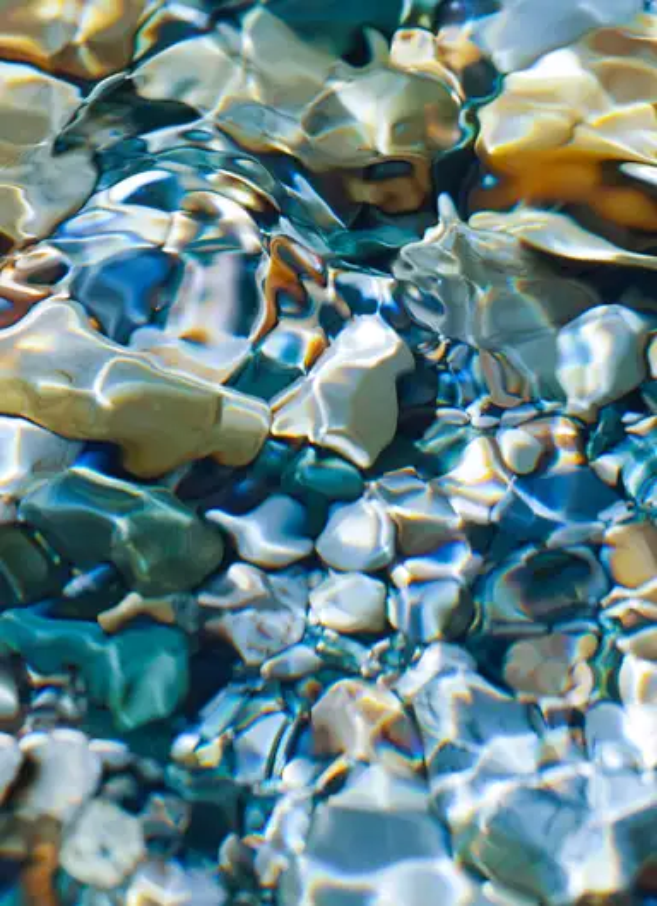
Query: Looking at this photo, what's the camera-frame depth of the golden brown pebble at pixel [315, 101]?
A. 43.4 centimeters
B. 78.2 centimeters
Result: A
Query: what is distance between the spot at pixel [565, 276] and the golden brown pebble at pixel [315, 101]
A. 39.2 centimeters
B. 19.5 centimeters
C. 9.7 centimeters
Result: C
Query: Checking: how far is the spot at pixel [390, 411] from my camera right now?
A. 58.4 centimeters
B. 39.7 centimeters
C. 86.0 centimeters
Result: B
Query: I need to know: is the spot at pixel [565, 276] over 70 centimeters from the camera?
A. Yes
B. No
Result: B
